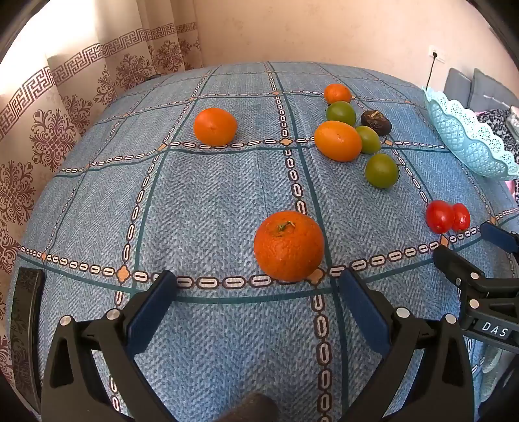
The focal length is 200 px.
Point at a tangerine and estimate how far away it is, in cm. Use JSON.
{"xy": [289, 241], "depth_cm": 9.2}
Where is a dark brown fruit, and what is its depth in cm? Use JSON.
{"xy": [373, 119], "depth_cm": 18.3}
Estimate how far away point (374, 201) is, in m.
0.141
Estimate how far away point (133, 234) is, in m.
0.127
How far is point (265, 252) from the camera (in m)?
0.096
